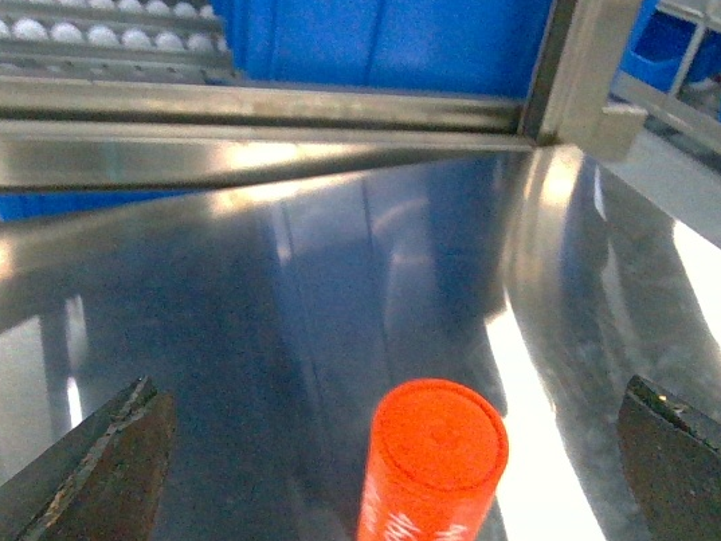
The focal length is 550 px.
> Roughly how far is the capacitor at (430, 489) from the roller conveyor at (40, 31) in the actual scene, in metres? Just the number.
0.688
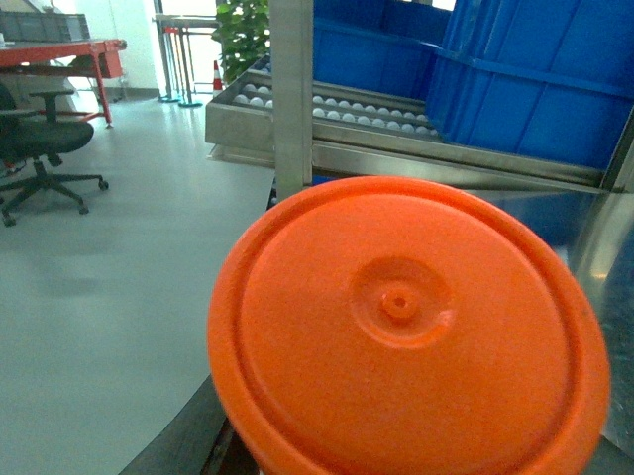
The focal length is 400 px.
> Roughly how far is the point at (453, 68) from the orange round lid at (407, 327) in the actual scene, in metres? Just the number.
0.938
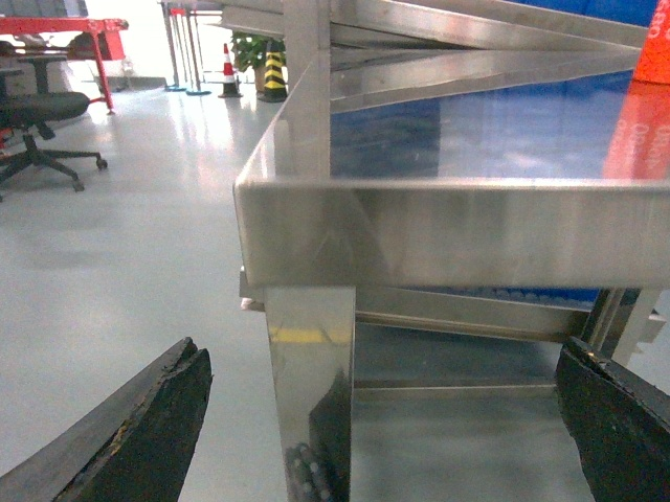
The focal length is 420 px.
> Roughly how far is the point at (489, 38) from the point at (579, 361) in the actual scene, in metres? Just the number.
0.714
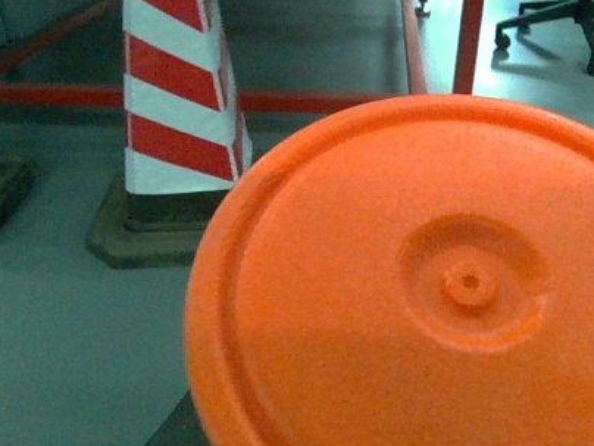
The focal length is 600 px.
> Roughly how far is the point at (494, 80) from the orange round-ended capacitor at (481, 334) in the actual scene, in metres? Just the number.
1.916
